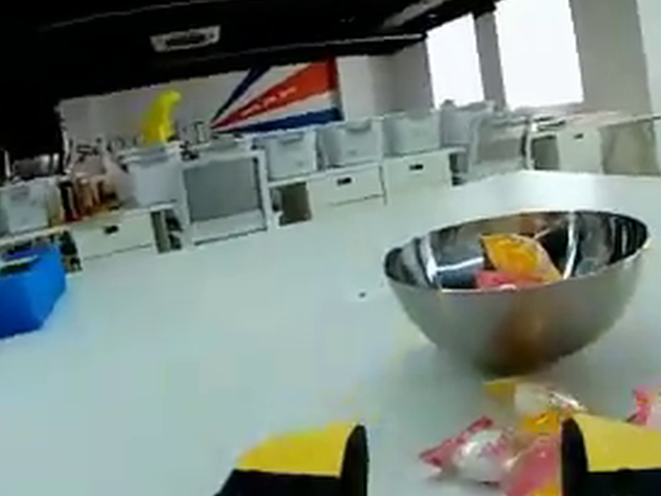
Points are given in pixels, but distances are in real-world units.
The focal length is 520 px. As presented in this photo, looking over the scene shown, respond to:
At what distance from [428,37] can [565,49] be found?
190.0cm

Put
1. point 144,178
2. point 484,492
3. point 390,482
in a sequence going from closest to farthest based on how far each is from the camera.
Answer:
point 484,492
point 390,482
point 144,178

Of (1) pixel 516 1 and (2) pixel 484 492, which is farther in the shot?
(1) pixel 516 1

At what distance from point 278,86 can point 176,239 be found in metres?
3.869

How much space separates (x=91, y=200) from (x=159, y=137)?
501 millimetres

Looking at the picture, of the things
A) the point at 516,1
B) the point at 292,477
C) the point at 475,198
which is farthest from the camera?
the point at 516,1

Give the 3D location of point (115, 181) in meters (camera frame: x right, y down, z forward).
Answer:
(-1.098, -0.292, 2.408)

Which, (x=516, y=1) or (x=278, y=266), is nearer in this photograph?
(x=278, y=266)

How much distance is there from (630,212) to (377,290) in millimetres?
420

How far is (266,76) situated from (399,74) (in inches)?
63.45

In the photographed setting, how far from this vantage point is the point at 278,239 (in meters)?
1.037

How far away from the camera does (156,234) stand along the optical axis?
2371 mm

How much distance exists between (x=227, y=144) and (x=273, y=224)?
0.444m

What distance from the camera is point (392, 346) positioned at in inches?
17.62

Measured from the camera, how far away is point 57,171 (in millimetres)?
2370

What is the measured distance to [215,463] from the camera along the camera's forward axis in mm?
319

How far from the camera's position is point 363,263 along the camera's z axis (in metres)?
0.743

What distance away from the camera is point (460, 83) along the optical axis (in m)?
5.692

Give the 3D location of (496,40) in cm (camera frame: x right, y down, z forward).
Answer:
(184.4, -237.5, 528.0)

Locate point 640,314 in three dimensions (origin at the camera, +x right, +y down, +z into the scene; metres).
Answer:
(0.258, 0.065, 0.376)

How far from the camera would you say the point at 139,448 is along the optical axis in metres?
0.347

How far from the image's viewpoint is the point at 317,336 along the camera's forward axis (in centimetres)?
50.4

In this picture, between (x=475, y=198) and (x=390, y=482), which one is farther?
(x=475, y=198)
